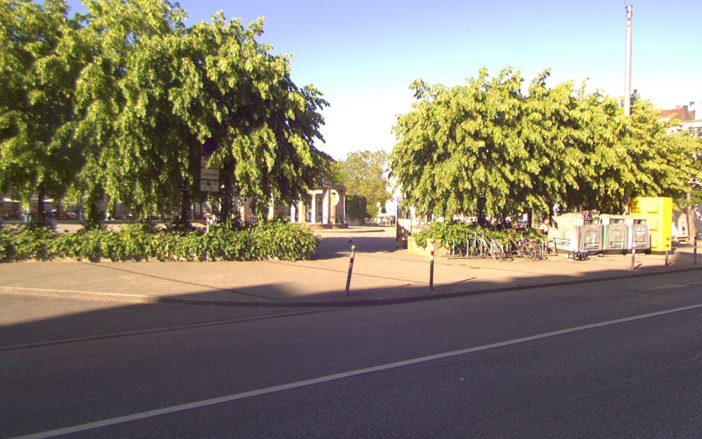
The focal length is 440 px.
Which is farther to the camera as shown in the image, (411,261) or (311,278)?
(411,261)

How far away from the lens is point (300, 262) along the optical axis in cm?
1310

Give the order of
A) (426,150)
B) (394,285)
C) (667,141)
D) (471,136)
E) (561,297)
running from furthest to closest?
(667,141) > (426,150) > (471,136) > (394,285) > (561,297)

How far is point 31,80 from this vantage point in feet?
39.1

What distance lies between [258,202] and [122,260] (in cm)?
415

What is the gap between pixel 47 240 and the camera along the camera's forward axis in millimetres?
12713

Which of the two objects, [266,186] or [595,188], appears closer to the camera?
[266,186]

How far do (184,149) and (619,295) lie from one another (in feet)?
37.5

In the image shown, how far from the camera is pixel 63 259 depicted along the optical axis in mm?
12903

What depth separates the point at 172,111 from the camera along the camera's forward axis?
12.7 m

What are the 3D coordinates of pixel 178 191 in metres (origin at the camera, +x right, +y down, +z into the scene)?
(-5.41, -0.84, 14.13)

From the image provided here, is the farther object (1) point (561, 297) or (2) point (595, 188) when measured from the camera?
(2) point (595, 188)

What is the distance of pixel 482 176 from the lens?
48.9 feet

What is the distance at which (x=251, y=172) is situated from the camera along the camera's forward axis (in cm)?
1316

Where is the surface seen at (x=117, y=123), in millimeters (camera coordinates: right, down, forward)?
(-5846, -2314, 11308)

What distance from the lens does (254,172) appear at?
1354cm

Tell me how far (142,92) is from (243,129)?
115 inches

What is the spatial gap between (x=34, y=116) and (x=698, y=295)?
52.7ft

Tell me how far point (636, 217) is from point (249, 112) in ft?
53.6

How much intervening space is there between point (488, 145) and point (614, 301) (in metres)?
9.15

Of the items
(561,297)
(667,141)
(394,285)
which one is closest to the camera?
(561,297)

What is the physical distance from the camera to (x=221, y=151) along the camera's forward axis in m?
13.2

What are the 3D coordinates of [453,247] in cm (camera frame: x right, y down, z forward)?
(381, 98, 1617)
